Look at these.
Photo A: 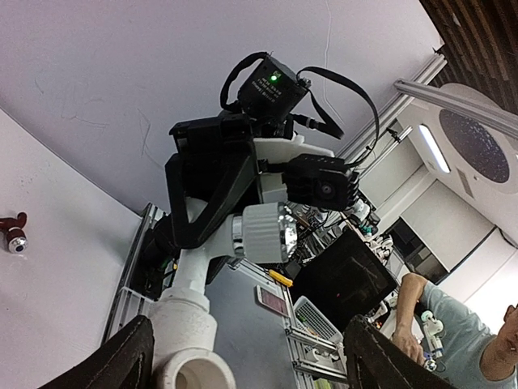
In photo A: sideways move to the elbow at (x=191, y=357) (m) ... 0.025 to the left
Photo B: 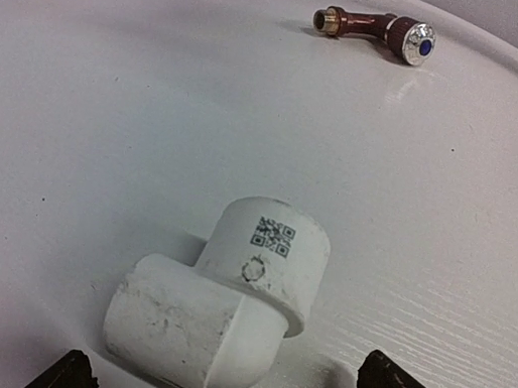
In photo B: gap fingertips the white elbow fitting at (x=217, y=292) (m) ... 0.029
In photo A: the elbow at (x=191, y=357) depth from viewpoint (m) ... 0.097
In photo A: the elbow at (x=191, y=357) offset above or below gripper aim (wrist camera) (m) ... 0.017 down
